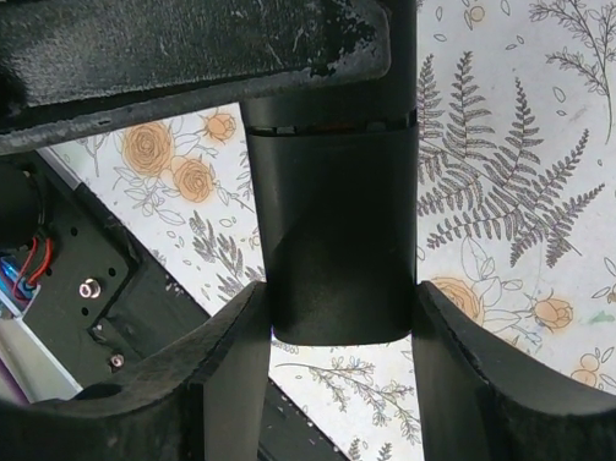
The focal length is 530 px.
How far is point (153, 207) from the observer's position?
357mm

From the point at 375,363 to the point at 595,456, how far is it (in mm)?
289

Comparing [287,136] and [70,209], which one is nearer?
[287,136]

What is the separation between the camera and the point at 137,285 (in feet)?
1.217

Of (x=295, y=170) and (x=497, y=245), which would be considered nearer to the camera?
(x=295, y=170)

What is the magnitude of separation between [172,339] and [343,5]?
0.309 meters

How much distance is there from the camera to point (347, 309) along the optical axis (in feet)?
0.445

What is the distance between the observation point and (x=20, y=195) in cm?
36.4

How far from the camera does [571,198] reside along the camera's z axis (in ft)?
0.853

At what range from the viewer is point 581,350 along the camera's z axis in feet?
0.882

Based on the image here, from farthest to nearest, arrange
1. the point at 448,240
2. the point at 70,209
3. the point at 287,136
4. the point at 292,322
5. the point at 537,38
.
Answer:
the point at 70,209
the point at 448,240
the point at 537,38
the point at 292,322
the point at 287,136

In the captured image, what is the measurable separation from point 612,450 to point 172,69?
0.090m

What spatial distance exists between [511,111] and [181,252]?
22.0 cm

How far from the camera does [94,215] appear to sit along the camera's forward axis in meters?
0.374

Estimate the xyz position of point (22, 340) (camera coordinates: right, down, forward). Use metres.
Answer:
(-0.218, 0.085, 0.420)

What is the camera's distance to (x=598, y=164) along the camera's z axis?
253mm

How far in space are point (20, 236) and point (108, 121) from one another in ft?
1.043

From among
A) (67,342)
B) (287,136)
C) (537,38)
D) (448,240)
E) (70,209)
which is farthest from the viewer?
(67,342)

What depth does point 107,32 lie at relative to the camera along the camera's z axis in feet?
0.311

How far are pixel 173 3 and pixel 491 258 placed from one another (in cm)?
23.0

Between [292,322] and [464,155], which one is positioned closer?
[292,322]

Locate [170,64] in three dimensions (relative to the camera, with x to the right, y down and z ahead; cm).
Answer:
(-2.5, -3.0, 9.7)

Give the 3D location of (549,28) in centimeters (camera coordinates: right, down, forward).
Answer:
(11.9, -10.0, 25.2)
